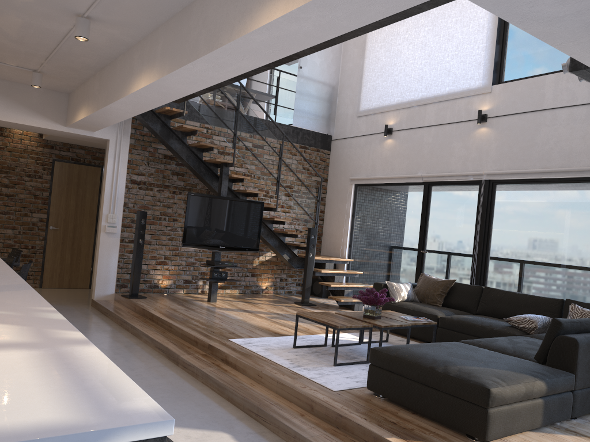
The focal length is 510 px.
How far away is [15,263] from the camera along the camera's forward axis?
6.09 meters

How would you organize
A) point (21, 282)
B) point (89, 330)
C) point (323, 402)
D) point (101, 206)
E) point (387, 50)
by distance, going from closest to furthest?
point (21, 282) < point (323, 402) < point (89, 330) < point (101, 206) < point (387, 50)

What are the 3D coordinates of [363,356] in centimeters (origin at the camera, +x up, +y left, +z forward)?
(-122, -65, 486)

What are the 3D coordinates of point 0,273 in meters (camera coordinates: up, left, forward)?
(-0.27, 1.80, 3.12)

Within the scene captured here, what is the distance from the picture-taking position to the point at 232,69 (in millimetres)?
3568

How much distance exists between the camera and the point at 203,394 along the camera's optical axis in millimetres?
3981

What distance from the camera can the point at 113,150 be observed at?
7.18 m

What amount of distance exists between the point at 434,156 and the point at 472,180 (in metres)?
0.75

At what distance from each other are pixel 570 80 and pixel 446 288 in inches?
112

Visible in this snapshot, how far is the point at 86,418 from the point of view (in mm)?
1072

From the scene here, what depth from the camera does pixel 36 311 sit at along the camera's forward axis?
2.11 metres

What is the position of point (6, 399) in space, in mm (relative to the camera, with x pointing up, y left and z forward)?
(-379, 641, 1136)

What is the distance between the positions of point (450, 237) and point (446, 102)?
1.95m

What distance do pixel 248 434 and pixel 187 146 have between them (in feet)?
16.0

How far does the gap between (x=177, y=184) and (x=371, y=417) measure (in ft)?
17.6

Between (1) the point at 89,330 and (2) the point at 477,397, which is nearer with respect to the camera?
(2) the point at 477,397

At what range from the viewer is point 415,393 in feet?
11.0

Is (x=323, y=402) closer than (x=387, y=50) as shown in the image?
Yes

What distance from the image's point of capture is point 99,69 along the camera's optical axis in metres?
5.52

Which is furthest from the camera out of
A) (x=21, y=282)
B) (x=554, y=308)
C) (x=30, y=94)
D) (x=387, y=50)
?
(x=387, y=50)

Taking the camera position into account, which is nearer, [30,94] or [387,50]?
[30,94]

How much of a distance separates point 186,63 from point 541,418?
10.9 feet

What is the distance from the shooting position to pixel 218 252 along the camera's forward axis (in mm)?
7317
